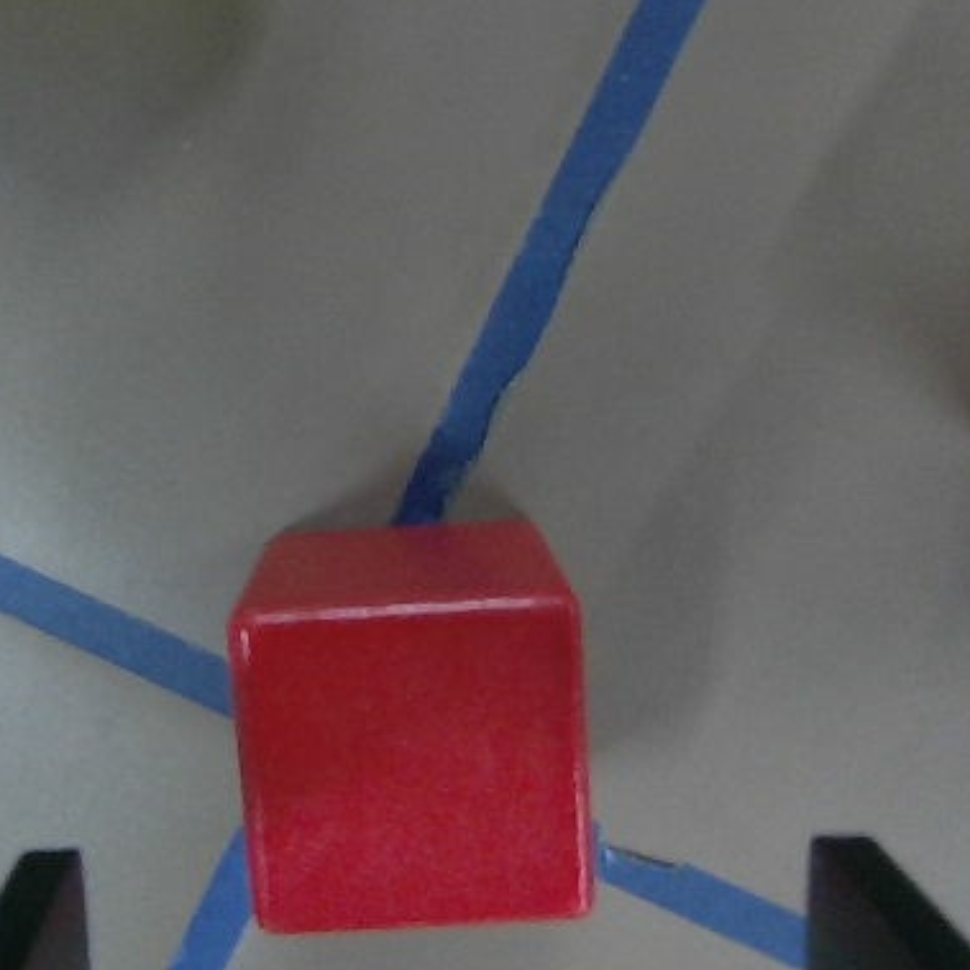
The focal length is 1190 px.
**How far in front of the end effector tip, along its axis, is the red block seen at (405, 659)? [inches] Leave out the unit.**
0.3

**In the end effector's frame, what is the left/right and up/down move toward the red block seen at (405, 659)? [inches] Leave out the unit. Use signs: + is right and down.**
-0.2, -1.1

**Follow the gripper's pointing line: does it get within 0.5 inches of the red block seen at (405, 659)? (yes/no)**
No

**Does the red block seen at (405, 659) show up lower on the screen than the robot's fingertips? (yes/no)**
No

